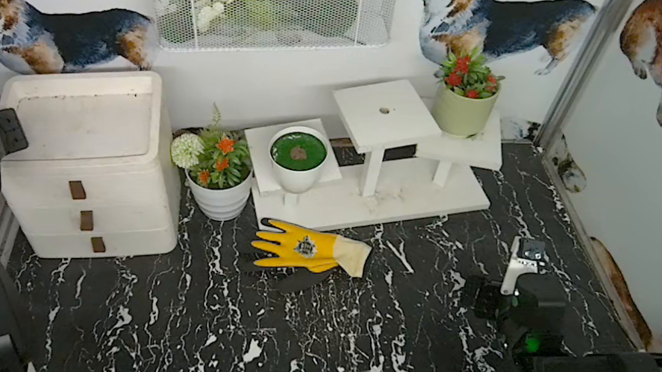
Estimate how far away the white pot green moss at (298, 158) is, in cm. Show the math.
Physical span: about 11.6 cm
Edges: (298, 124), (298, 193)
Apparent span = 193 - 124 = 69 px
Focal length: about 560 px
Distance = focal length * physical span / apparent span = 560 * 11.6 / 69 = 94.1 cm
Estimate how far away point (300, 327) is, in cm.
96.2
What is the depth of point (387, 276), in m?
1.031
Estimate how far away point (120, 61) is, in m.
1.103
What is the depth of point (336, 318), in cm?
97.4
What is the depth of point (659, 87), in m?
0.938
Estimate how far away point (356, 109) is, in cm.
98.2
